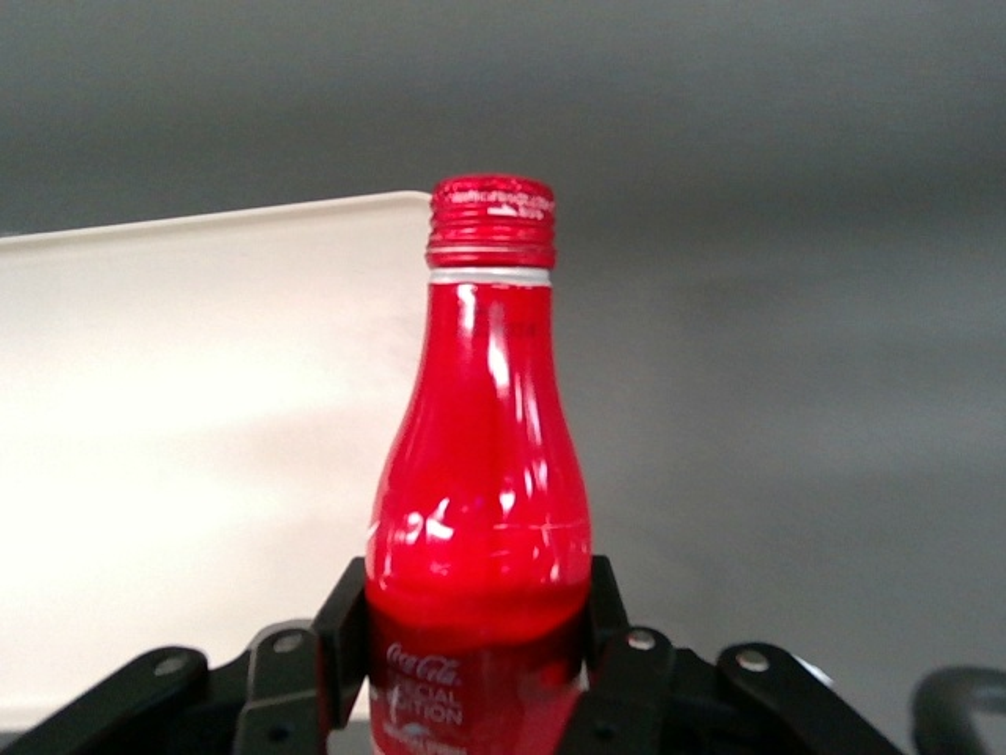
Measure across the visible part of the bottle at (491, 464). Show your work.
Actual size ≈ 4.2 cm
Endpoints: (385, 464), (577, 464)
Size in pixels = 577 - 385 = 192 px
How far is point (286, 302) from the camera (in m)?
0.304
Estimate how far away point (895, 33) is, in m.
0.273
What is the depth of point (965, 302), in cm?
28.2
